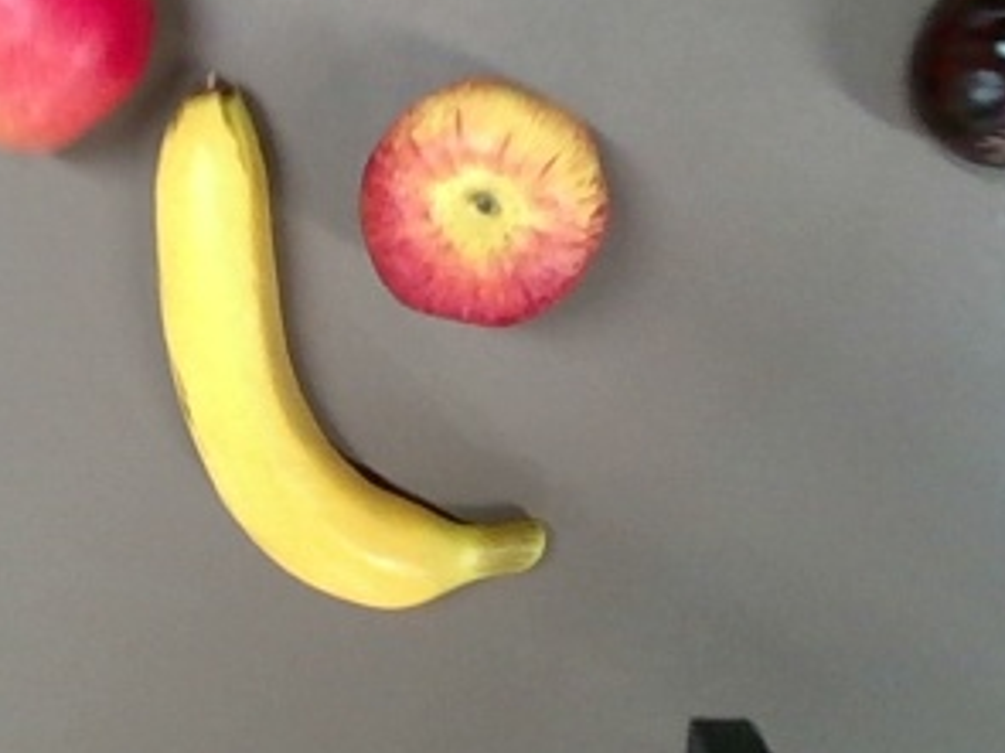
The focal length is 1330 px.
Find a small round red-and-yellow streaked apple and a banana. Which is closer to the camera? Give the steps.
Small round red-and-yellow streaked apple: pixel (485, 195), depth ≈ 37.6 cm
Banana: pixel (362, 543), depth ≈ 43.4 cm
Compare the depths: 37.6 < 43.4
Answer: small round red-and-yellow streaked apple
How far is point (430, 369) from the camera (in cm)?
45.2
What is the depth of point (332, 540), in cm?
43.2
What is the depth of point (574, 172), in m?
0.37
